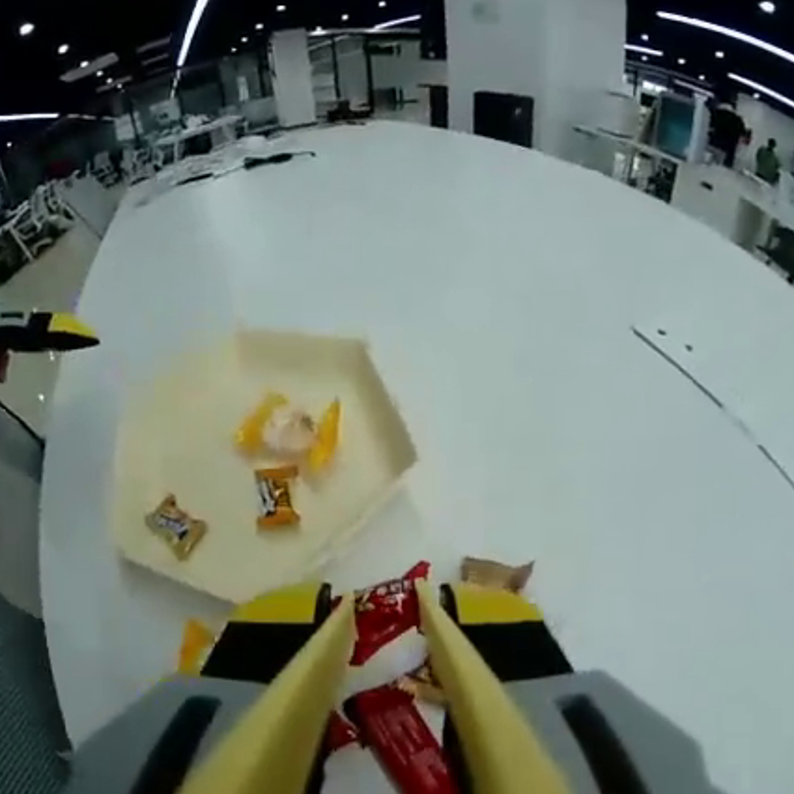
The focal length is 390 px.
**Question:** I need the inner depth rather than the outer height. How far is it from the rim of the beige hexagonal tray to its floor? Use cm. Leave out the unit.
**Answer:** 3

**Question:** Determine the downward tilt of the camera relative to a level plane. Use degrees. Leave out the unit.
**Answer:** 47

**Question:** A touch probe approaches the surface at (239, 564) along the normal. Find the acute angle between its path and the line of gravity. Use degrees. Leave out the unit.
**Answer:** 2

